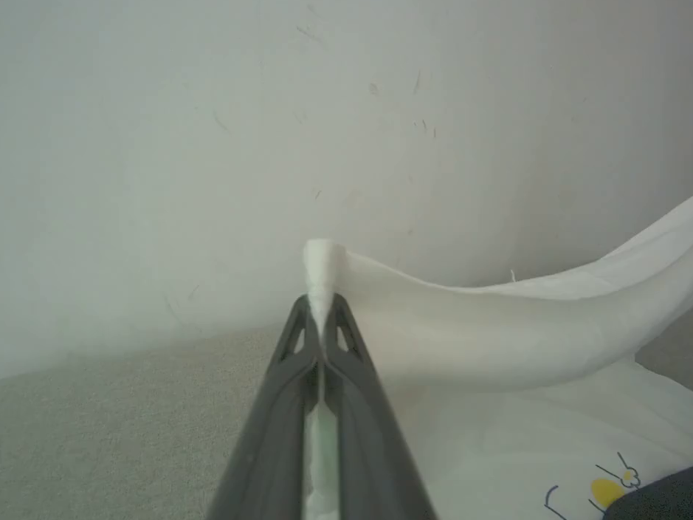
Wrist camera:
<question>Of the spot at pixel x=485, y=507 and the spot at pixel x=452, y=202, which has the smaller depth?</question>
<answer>the spot at pixel x=485, y=507</answer>
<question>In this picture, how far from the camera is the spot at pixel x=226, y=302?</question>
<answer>55.1 cm</answer>
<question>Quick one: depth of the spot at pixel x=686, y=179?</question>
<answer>70.4 cm</answer>
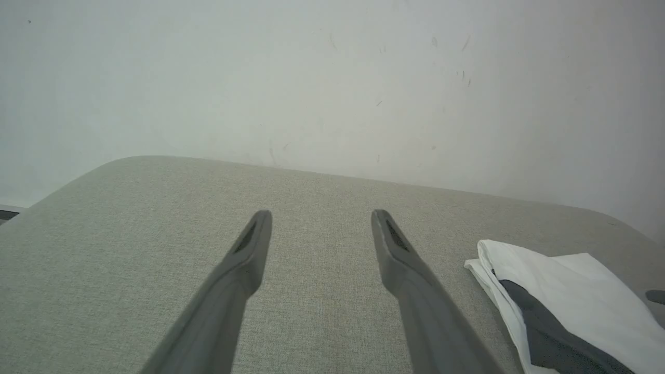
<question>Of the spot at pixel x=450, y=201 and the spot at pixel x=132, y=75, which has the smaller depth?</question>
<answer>the spot at pixel x=450, y=201</answer>
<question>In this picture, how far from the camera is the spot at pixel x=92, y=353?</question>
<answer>17.7 cm</answer>
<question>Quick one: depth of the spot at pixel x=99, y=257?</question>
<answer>25.0 cm</answer>
